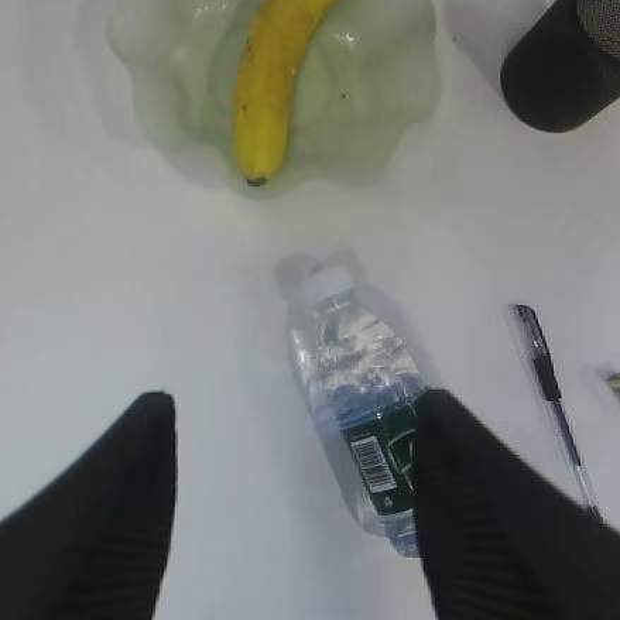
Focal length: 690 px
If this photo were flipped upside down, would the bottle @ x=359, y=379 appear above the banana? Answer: yes
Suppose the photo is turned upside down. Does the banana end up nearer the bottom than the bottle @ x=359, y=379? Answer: yes
